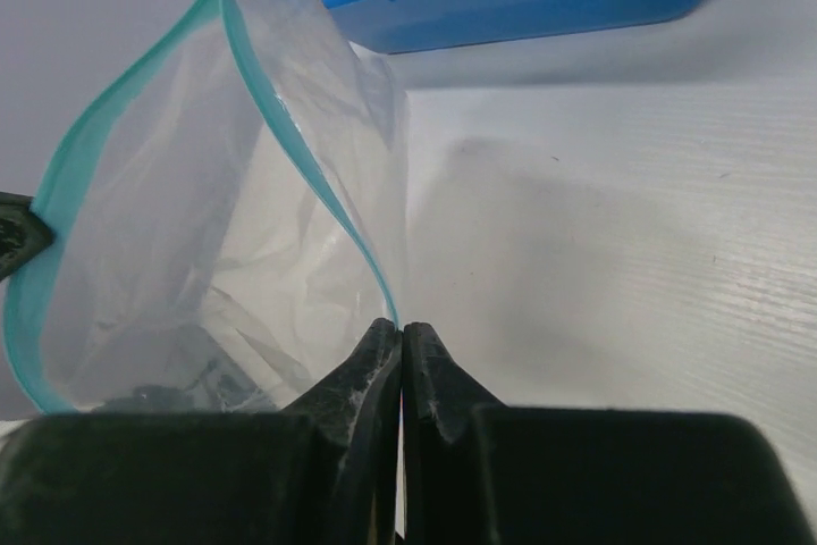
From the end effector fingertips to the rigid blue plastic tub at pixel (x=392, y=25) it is 14.1 inches.
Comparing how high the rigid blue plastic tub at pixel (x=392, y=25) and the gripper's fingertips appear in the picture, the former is higher.
